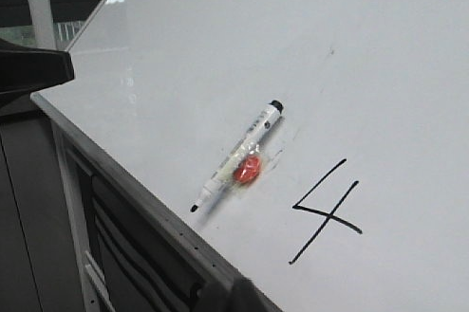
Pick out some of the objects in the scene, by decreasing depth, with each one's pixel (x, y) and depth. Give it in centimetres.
1. white marker pen: [266, 120]; 44.7 cm
2. red wrapped candy: [250, 168]; 43.9 cm

